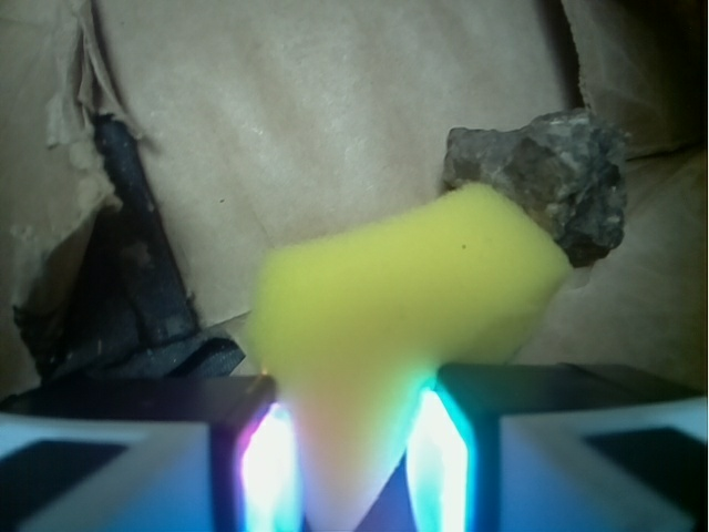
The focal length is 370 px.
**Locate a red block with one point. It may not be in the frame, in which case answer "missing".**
missing

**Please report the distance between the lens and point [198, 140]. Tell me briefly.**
Looks like 78mm.

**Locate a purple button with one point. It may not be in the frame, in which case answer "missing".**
missing

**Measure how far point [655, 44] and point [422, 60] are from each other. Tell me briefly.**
Around 66mm.

